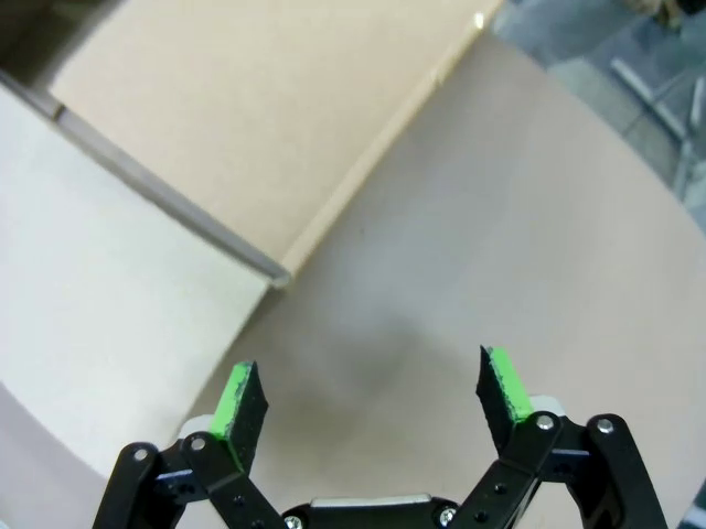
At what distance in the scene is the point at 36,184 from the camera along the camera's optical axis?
0.434 ft

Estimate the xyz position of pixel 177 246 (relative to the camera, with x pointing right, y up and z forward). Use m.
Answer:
(-0.064, 0.010, 0.137)

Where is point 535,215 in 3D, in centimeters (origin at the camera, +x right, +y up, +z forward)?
(13.1, 4.2, 26.8)

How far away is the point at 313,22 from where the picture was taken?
0.139 metres

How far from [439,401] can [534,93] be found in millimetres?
246

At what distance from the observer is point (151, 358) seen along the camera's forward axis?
0.440 ft

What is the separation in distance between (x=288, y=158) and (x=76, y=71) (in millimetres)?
110

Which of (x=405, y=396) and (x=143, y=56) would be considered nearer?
(x=143, y=56)

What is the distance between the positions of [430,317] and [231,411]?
0.165 meters

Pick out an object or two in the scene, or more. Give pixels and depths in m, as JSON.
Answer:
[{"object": "box", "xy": [255, 122], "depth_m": 0.135}]

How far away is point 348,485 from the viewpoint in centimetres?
23.9

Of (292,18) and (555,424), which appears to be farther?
(292,18)

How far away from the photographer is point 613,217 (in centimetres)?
27.7

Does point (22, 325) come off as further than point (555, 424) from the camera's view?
Yes

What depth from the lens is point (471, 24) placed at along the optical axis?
149 millimetres

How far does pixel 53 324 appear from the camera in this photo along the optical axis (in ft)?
0.426

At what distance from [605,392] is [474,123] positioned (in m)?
0.230

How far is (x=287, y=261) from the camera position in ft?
0.441
